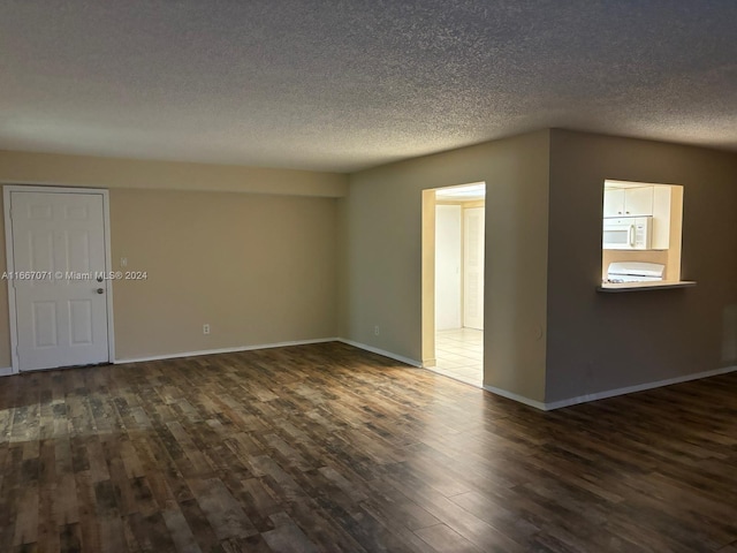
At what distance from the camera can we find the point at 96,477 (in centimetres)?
330

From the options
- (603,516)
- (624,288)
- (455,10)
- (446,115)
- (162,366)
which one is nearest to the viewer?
(455,10)

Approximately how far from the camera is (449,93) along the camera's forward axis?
333cm

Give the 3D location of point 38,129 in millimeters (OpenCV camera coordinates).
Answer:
(-2690, -1197, 4367)

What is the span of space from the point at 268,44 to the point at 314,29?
29cm

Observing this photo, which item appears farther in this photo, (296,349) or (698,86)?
(296,349)

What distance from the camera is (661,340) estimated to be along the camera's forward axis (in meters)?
5.25

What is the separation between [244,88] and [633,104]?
2567 mm

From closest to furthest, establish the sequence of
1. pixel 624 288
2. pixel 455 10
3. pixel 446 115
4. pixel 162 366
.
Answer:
1. pixel 455 10
2. pixel 446 115
3. pixel 624 288
4. pixel 162 366

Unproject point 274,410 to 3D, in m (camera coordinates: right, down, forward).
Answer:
(-0.81, 1.15, 4.61)

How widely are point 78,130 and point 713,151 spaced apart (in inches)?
240

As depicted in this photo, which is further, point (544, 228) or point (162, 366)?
point (162, 366)

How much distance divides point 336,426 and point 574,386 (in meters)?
2.13

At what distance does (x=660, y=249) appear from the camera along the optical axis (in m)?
5.90

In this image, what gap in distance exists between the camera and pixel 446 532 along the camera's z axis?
265 cm

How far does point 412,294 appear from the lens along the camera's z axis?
624 centimetres

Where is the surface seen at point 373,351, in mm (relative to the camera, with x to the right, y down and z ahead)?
(67, 981, 6969)

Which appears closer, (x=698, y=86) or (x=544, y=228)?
(x=698, y=86)

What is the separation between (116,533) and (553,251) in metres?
3.67

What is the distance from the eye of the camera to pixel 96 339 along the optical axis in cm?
632

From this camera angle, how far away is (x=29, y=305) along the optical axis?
236 inches

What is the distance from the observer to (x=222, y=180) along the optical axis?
6.59m

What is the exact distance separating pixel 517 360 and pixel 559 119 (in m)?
2.09
